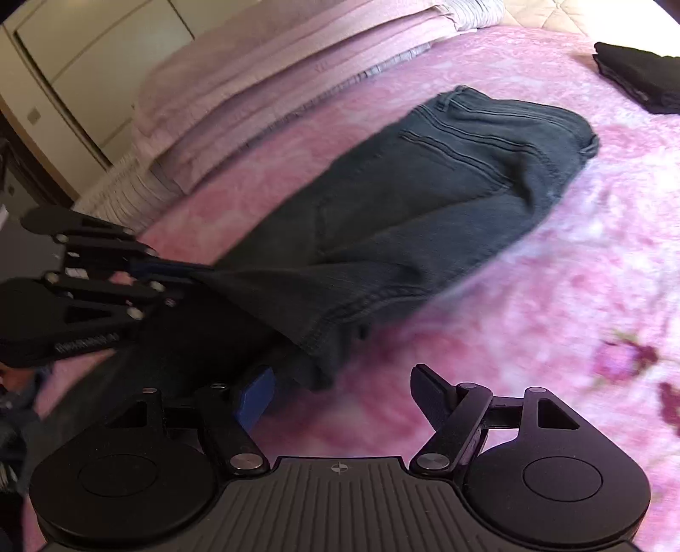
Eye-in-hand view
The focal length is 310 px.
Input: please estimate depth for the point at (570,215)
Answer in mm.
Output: 186
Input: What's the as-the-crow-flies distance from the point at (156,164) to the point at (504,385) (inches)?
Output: 24.1
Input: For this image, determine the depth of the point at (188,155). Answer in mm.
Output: 494
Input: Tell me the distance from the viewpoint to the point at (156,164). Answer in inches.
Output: 19.1
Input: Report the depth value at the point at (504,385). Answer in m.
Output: 0.148
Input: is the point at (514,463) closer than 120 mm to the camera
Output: Yes.
